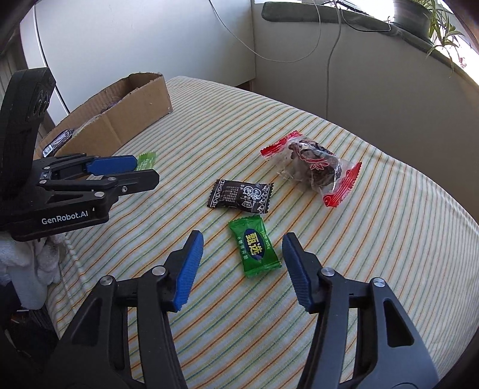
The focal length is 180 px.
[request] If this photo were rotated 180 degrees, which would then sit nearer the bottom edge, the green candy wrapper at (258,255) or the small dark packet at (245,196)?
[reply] the small dark packet
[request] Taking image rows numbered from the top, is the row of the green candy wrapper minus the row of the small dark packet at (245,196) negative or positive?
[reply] positive
